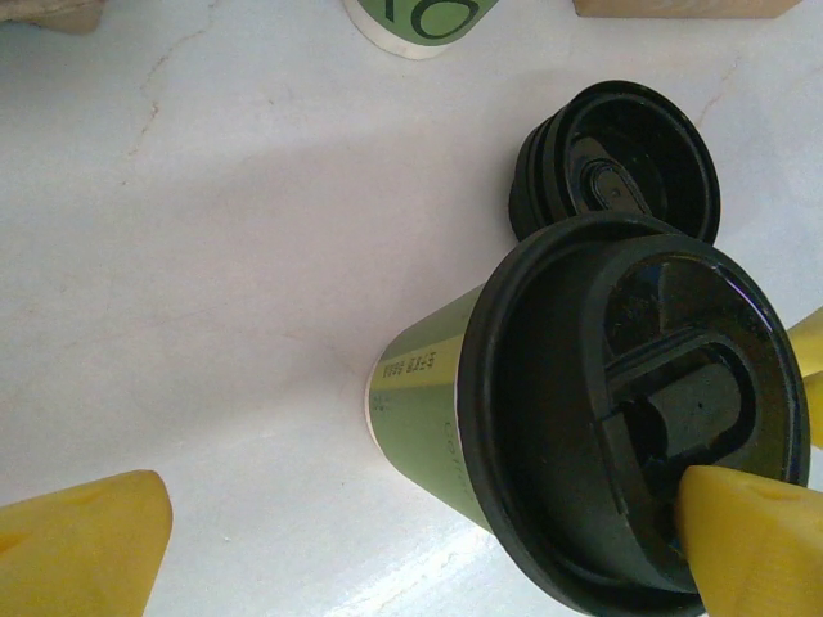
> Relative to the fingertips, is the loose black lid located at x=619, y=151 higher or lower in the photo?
higher
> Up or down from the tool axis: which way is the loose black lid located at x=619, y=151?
up
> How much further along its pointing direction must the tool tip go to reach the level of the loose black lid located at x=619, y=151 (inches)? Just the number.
6.9
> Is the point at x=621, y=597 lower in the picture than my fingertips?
yes
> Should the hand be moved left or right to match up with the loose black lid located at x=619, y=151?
right
